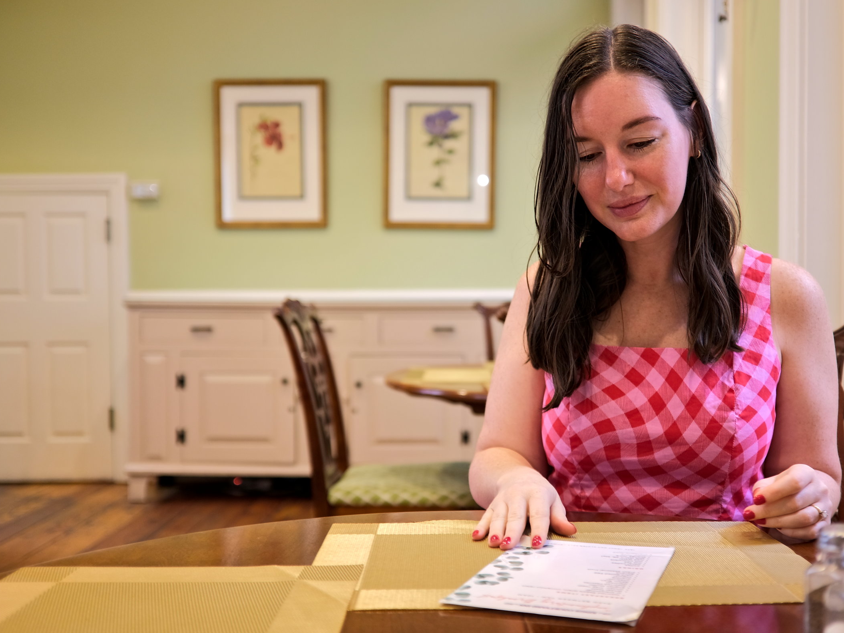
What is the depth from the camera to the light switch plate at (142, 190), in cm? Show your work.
Edges: (129, 190), (160, 190)
True size across the line of sight ≈ 16.9 cm
Size in pixels = 160 - 129 = 31 px
Focal length ≈ 840 px
Distance from the camera = focal length * true size / size in pixels = 840 * 16.9 / 31 = 457.9 cm
